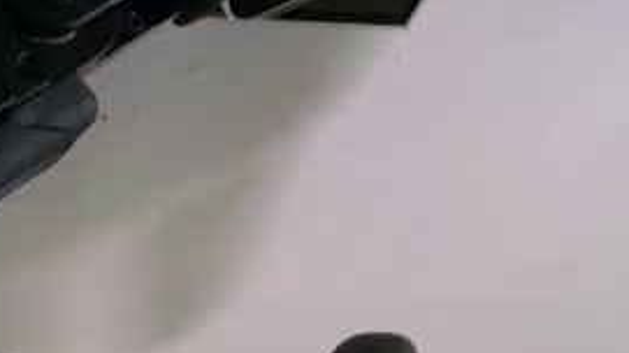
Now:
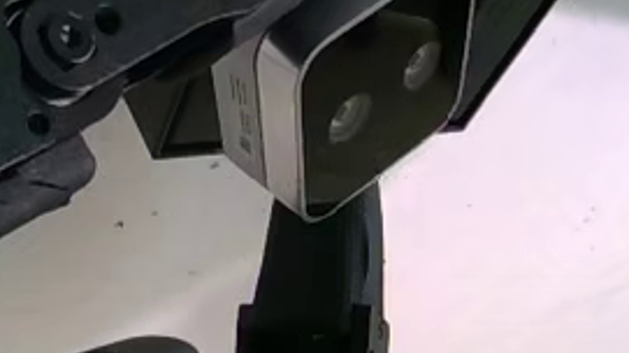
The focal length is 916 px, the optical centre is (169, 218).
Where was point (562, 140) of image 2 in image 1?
[507, 84]
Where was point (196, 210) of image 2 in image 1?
[171, 110]
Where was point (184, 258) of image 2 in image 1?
[159, 161]
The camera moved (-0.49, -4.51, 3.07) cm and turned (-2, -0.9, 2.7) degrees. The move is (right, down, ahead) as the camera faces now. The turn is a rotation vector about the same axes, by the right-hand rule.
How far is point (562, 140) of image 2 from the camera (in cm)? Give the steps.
In image 1: (507, 84)
Lens distortion: small
With the camera's turn undone = (507, 84) rotated by (2, 0.9, -2.7) degrees = (518, 34)
Parallax in y = 34 - 140 = -106 px
Pixels from centre = 34 - 218 = -184 px
Depth = (focal length · move down - pixels from centre · move ahead) / parallax = (916 · (-4.51) - (-184) · 3.07) / (-106) = (-4131.16 - (-564.88)) / (-106) = -3566.28 / (-106) = 33.6 cm
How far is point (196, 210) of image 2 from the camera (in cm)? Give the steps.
In image 1: (171, 110)
Lens distortion: small
With the camera's turn undone = (171, 110) rotated by (2, 0.9, -2.7) degrees = (180, 77)
Parallax in y = 77 - 210 = -133 px
Pixels from centre = 77 - 218 = -141 px
Depth = (focal length · move down - pixels from centre · move ahead) / parallax = (916 · (-4.51) - (-141) · 3.07) / (-133) = (-4131.16 - (-432.87)) / (-133) = -3698.29 / (-133) = 27.8 cm
